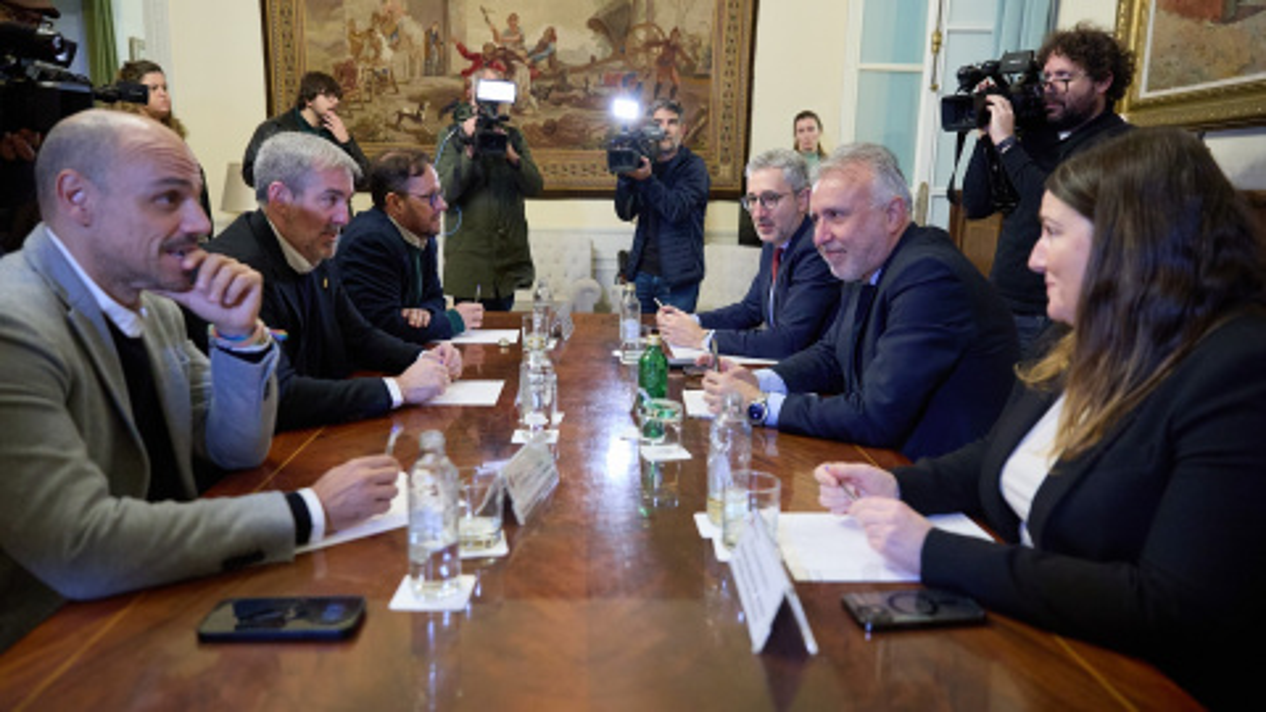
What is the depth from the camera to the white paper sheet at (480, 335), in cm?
322.3
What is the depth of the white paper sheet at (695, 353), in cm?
290.3
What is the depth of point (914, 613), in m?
1.094
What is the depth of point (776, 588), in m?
1.044
